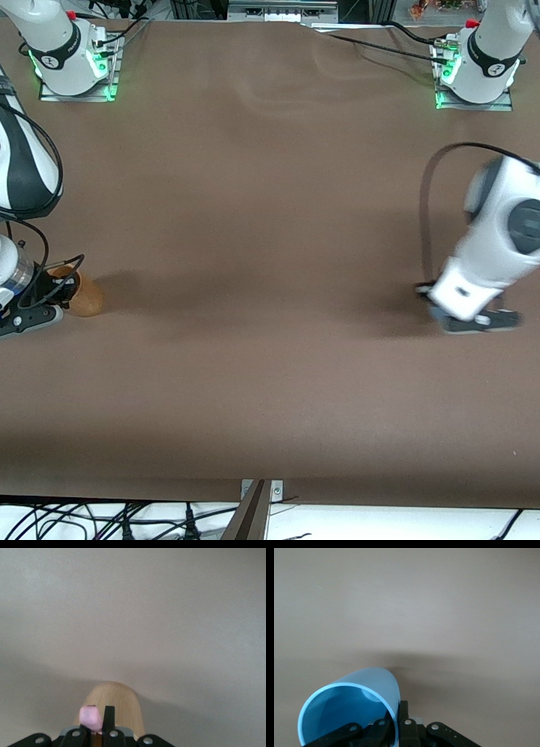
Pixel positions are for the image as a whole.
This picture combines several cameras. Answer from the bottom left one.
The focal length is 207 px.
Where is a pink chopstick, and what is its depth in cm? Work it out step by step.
Position in the image: (90, 716)
Edge pixels: (79, 719), (102, 719)
Size in pixels = 102 - 79 = 23 px
Actual size ≈ 1.5 cm
Depth = focal length · actual size / size in pixels = 207 · 1.5 / 23 = 13.5 cm
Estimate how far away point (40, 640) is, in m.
0.29
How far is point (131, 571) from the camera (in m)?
0.28
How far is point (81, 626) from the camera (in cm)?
28.9
